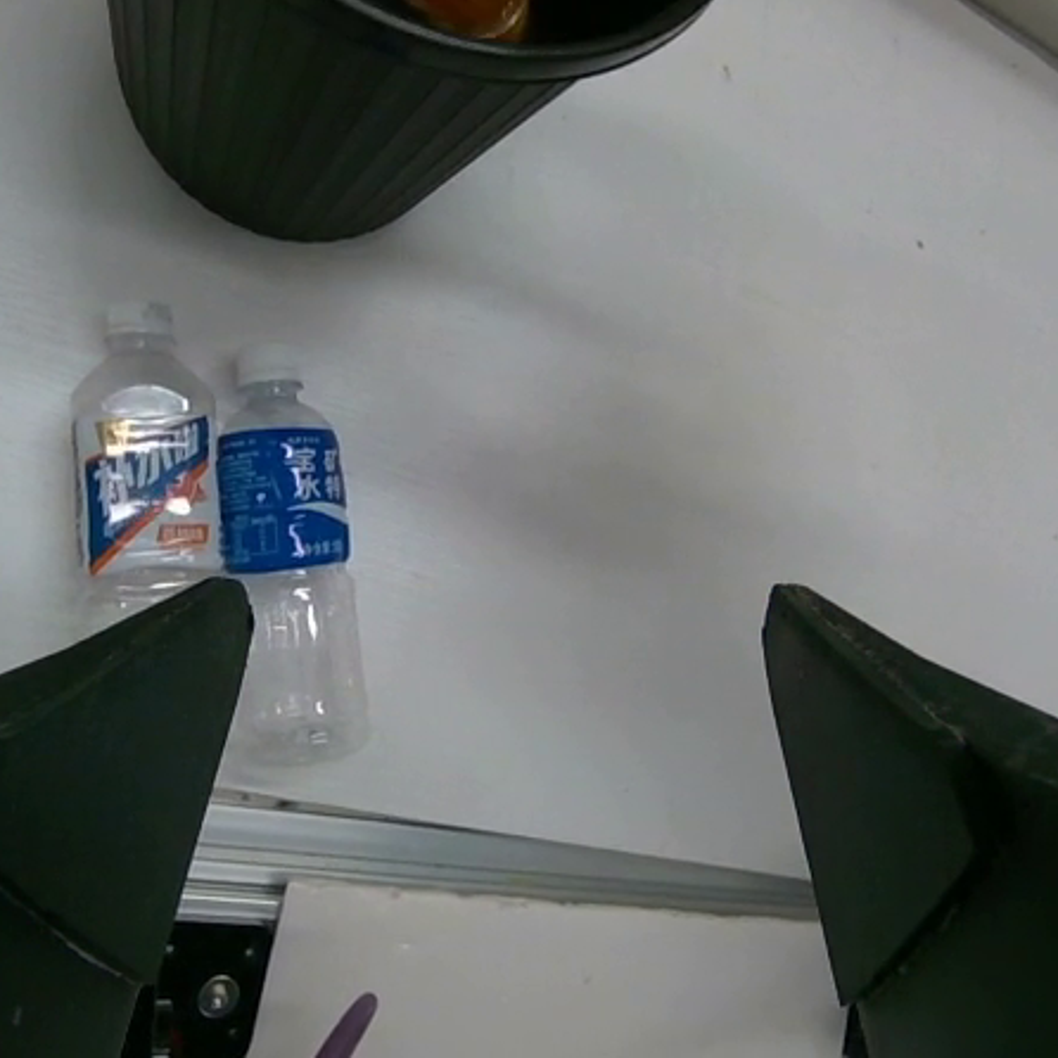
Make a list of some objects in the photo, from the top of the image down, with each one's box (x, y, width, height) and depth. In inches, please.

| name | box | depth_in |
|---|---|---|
| clear plastic bottle | [71, 304, 150, 327] | 16.6 |
| clear plastic bottle | [218, 344, 150, 420] | 17.6 |

